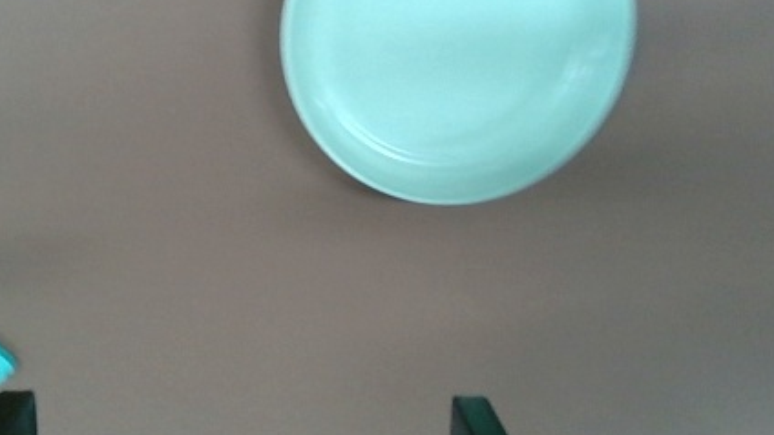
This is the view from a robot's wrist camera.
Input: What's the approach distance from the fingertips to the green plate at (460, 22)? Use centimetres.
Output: 26.5cm along the approach axis.
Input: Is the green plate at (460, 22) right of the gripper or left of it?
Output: Looks like right.
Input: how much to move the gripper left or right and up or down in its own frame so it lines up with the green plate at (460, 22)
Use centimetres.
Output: You'd move 11.0cm right and 10.7cm up.
